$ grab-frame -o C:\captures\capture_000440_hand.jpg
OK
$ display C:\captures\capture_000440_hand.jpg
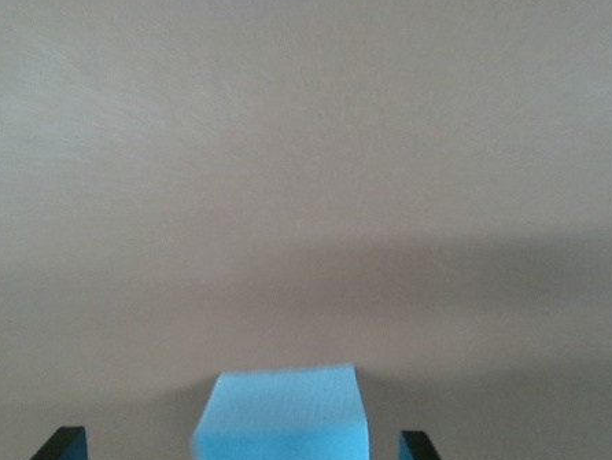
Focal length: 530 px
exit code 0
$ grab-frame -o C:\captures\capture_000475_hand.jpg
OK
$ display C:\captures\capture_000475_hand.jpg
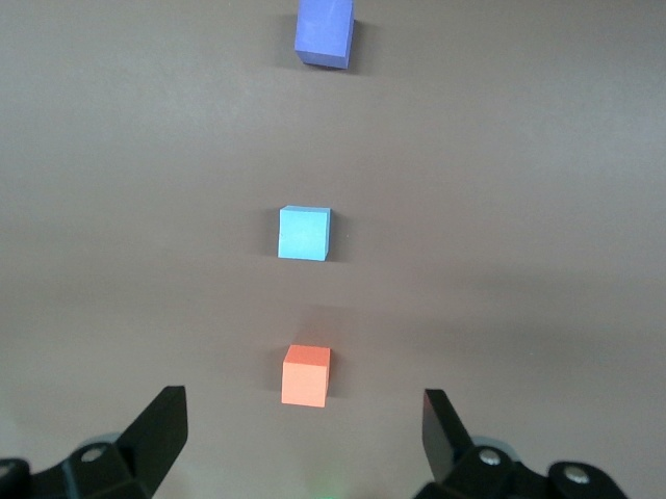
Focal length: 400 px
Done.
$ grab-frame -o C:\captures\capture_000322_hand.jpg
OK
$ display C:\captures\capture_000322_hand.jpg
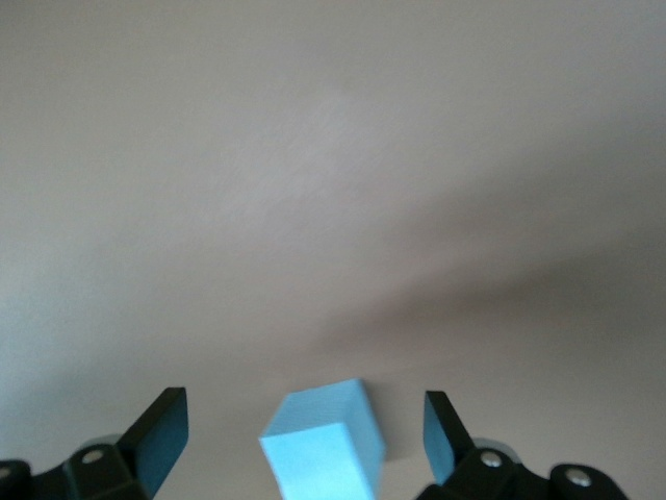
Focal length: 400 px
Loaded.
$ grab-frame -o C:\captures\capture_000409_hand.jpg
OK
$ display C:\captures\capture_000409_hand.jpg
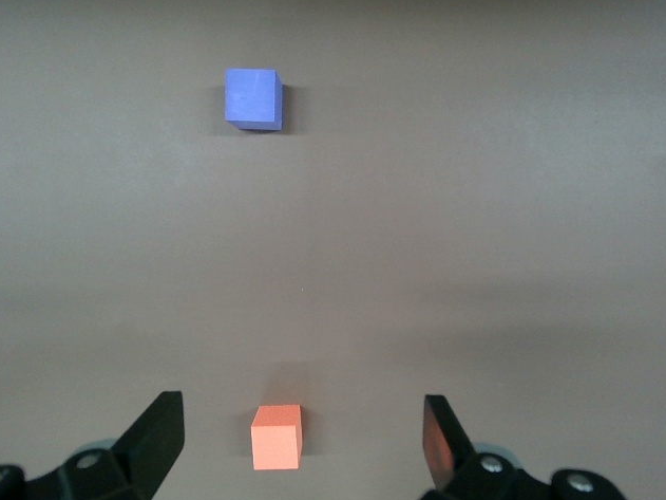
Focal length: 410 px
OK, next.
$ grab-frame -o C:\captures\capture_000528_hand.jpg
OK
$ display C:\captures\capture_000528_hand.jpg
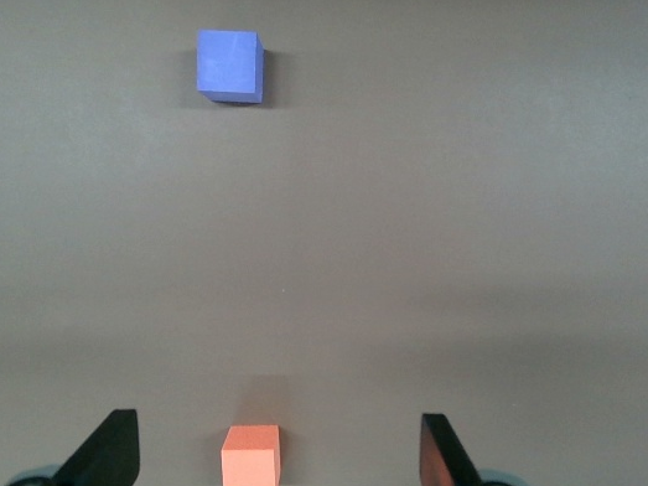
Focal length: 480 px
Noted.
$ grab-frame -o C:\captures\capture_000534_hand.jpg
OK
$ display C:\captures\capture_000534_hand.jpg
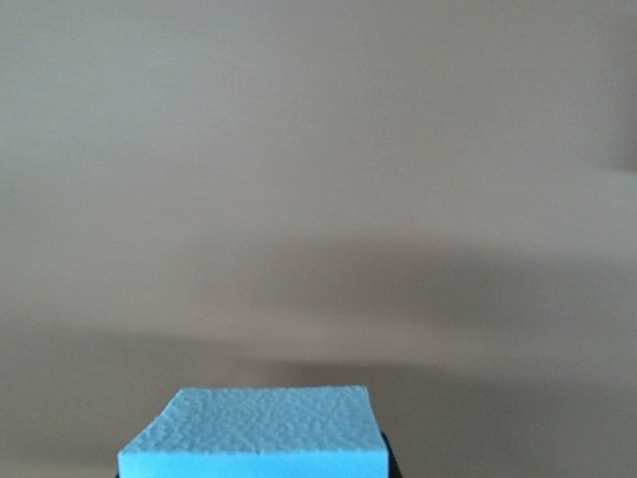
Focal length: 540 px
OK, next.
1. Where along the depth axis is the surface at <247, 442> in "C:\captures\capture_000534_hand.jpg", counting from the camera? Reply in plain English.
It's 12.0 cm away.
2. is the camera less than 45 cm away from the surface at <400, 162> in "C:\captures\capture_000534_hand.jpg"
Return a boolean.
true
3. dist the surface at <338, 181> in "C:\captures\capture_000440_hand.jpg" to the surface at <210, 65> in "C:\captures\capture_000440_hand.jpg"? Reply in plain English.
~7.1 cm
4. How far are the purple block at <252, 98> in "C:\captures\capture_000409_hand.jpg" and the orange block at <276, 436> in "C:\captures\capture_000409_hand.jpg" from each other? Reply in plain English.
I get 42.8 cm.
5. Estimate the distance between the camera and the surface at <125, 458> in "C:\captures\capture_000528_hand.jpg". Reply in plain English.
Roughly 14.1 cm.
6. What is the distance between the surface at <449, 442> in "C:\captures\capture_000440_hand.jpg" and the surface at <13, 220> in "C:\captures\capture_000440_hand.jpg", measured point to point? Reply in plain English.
approx 21.5 cm
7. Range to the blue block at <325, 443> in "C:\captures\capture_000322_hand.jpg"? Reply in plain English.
23.7 cm from the camera.
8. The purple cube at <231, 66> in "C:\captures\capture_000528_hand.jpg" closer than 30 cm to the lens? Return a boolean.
false
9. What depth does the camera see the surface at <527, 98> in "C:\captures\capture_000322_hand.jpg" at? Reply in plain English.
Looks like 24.1 cm.
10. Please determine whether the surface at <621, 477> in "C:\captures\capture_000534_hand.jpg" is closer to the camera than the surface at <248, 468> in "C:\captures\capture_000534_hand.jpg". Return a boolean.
false
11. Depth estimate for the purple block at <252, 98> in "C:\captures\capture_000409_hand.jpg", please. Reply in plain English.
The purple block at <252, 98> in "C:\captures\capture_000409_hand.jpg" sits about 47.7 cm away.
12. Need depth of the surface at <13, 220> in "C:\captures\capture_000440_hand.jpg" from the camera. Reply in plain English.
I'd estimate 22.4 cm.
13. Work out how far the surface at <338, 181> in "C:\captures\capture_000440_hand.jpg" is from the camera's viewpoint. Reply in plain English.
About 22.4 cm.
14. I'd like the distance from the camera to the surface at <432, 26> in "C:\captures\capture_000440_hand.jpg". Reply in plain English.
That's 21.9 cm.
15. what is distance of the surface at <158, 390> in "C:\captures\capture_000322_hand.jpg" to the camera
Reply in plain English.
The depth is 33.2 cm.
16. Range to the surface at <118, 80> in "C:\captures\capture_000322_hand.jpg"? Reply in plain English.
That's 29.0 cm.
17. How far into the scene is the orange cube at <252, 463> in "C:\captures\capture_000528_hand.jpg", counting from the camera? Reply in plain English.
53.6 cm.
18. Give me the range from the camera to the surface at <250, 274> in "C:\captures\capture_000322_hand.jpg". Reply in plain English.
Roughly 29.7 cm from the viewpoint.
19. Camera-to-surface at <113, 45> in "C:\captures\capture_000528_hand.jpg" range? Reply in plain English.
52.9 cm, roughly.
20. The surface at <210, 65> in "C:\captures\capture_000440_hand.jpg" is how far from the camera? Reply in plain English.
The camera is 21.9 cm from the surface at <210, 65> in "C:\captures\capture_000440_hand.jpg".
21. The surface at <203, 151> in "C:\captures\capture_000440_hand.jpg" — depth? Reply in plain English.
Around 22.2 cm.
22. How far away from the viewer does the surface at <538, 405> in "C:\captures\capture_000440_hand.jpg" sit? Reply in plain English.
I'd say 23.5 cm.
